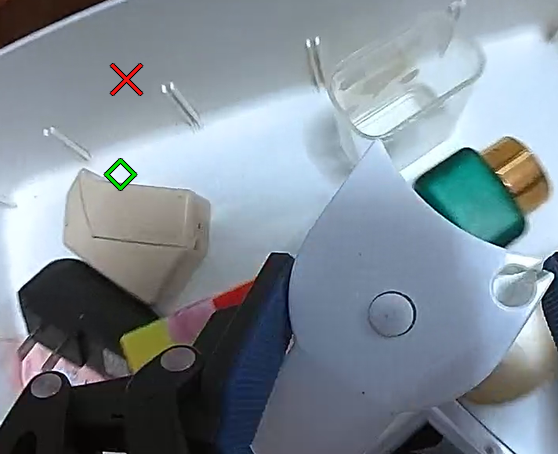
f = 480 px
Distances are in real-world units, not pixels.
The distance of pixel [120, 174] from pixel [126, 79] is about 0.057 metres.
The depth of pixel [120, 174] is 0.213 metres.
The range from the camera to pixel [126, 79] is 0.167 metres.
